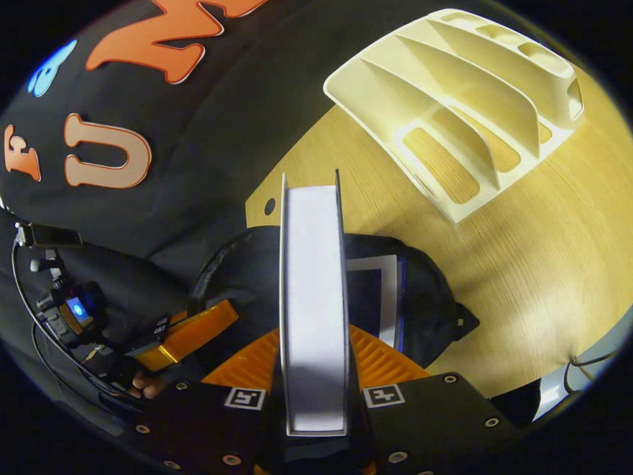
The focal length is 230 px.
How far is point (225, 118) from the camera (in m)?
0.462
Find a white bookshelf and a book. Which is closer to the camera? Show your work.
White bookshelf: pixel (457, 107), depth ≈ 27.7 cm
Book: pixel (313, 287), depth ≈ 12.1 cm
Depths: 12.1 < 27.7
Closer: book
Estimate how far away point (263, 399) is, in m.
0.061
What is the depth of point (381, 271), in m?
0.294
